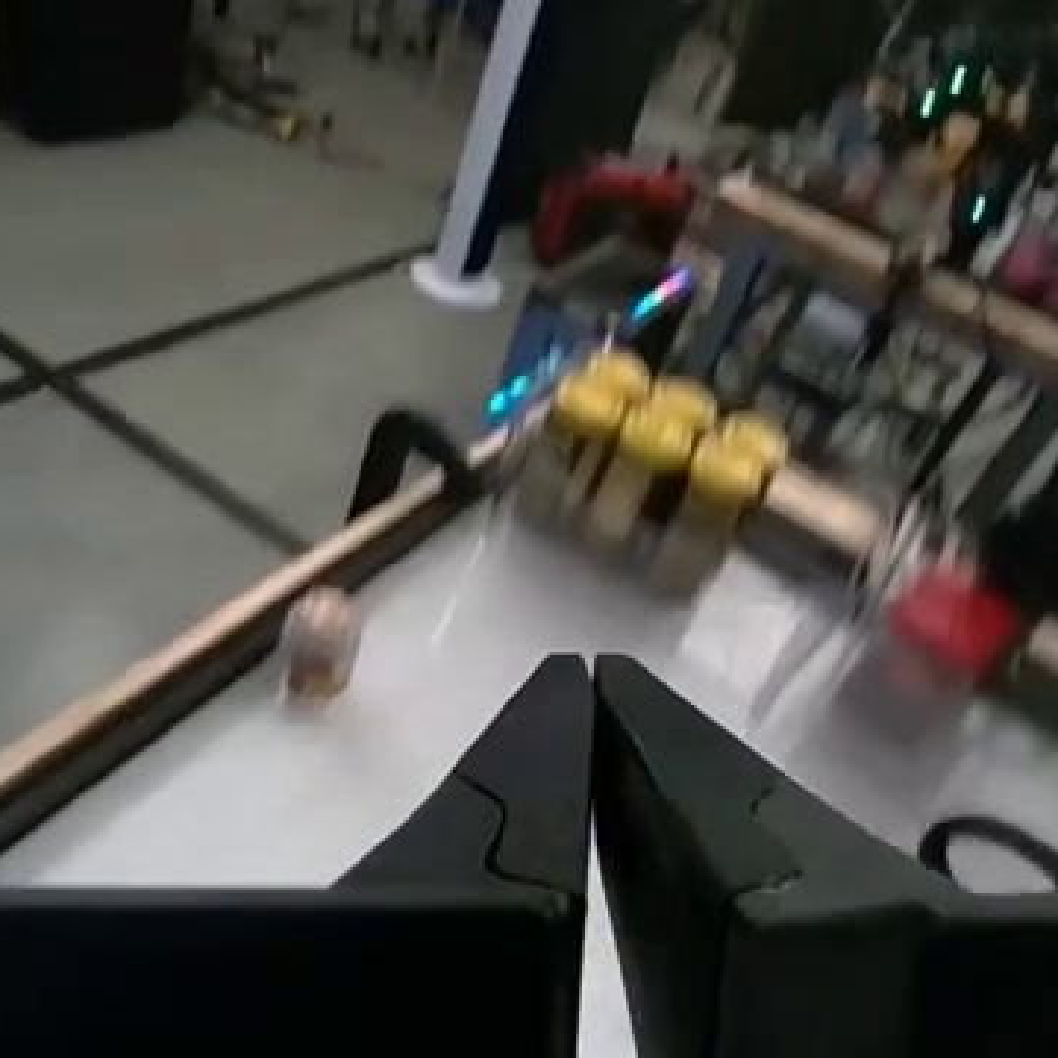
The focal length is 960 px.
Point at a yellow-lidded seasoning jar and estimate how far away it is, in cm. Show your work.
Position in the image: (656, 442)
Opposite edges: (611, 545), (667, 416)
Size in the image = √((667 − 611)² + (545 − 416)²) = 141 px
Actual size ≈ 9.7 cm
Distance = focal length × actual size ÷ size in the image = 960 × 9.7 ÷ 141 = 66.0 cm
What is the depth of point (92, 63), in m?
3.064
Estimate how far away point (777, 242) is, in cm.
168.5
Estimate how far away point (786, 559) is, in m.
0.762
